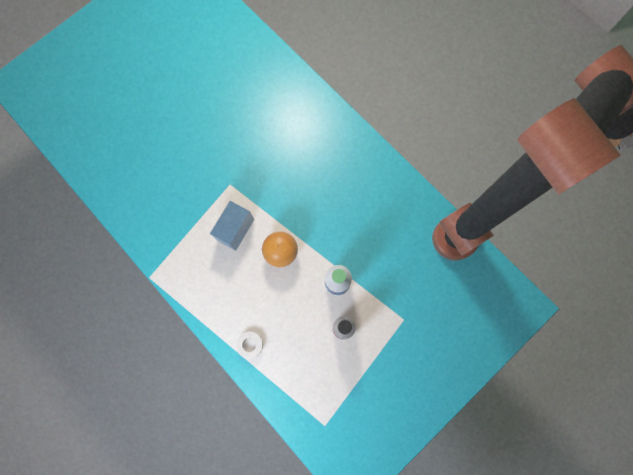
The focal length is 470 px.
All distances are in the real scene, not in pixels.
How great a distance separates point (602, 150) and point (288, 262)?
0.68 metres

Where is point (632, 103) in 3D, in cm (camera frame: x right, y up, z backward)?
(48.0, 20.3, -72.1)

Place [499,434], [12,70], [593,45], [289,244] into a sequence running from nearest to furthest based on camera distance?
[289,244]
[12,70]
[499,434]
[593,45]

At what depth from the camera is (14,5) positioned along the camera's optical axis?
207.6 cm

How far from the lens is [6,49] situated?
2.03 metres

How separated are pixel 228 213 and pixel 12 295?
48.27 inches

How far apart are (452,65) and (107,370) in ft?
5.93

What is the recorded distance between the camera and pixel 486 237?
0.99 meters

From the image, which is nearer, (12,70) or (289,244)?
(289,244)

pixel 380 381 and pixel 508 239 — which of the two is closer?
pixel 380 381

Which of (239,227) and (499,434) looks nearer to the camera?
(239,227)

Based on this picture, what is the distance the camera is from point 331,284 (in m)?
1.02

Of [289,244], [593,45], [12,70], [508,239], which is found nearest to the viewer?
[289,244]

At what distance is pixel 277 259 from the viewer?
1065 mm

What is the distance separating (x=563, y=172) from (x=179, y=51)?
1042 millimetres

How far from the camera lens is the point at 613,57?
72.7 centimetres

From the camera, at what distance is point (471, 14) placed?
202.6 cm

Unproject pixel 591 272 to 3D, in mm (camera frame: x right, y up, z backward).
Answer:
(1033, -132, -1780)

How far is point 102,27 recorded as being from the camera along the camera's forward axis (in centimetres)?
127.9

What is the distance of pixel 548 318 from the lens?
1093mm

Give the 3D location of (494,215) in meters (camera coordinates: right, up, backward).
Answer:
(0.304, 0.038, -0.812)

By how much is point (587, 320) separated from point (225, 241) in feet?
4.62

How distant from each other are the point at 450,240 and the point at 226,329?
0.55m
